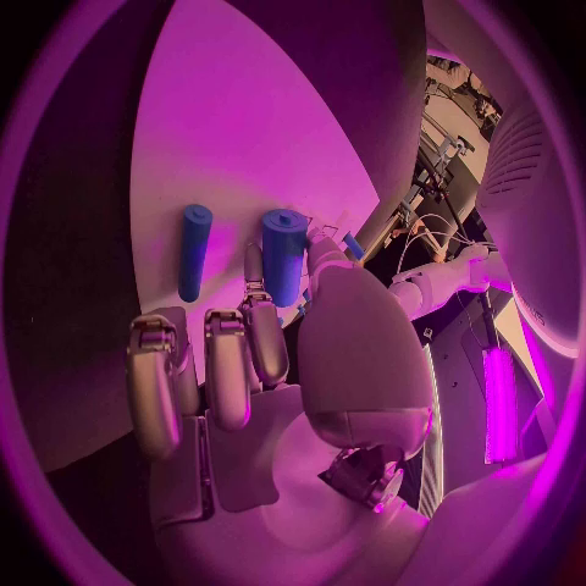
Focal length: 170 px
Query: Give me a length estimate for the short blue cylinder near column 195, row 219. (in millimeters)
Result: My estimate is 47 millimeters.
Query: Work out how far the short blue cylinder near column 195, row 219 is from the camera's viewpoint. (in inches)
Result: Close to 2.6 inches.
